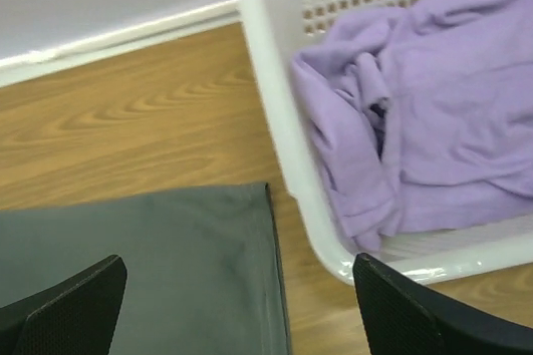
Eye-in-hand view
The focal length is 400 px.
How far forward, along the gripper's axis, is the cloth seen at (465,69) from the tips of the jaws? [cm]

~19.2cm.

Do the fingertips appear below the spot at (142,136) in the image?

Yes.

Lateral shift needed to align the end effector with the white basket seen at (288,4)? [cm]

Right 3.6cm.

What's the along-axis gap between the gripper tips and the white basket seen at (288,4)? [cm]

~23.9cm.

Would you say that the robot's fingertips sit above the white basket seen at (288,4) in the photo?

No.

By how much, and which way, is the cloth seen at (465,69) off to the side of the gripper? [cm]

Right 16.9cm.

